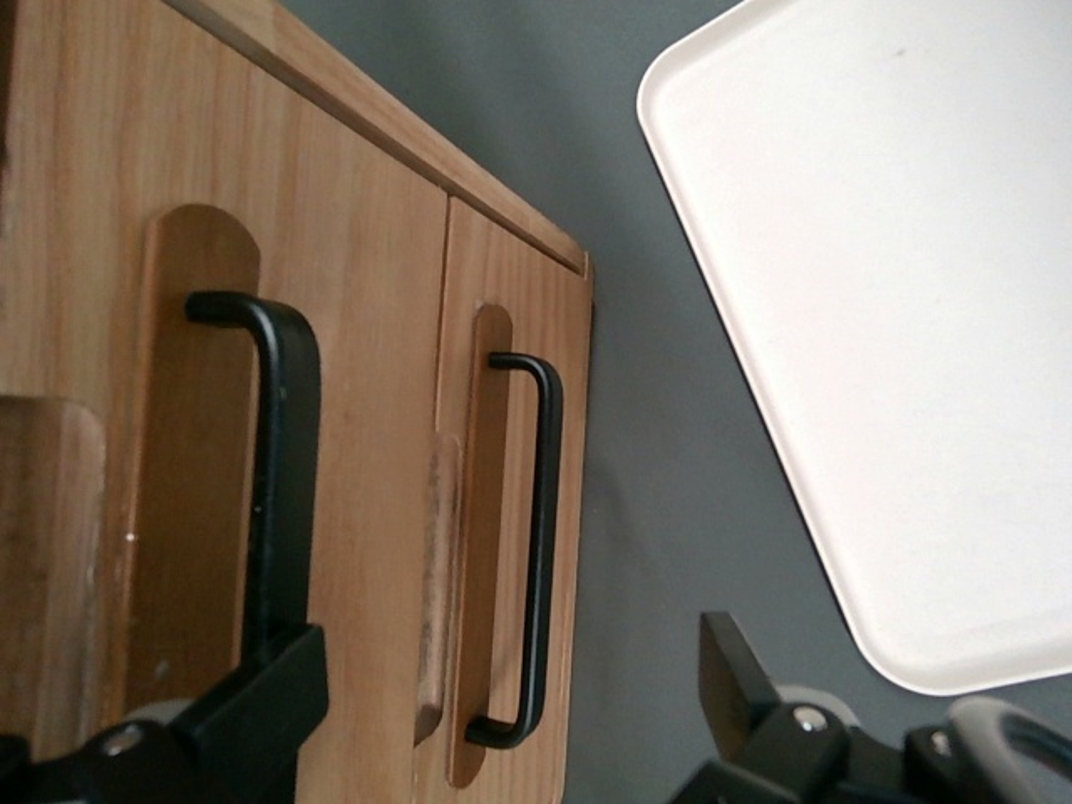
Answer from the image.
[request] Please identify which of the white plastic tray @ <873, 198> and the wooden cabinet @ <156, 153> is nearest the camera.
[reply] The wooden cabinet.
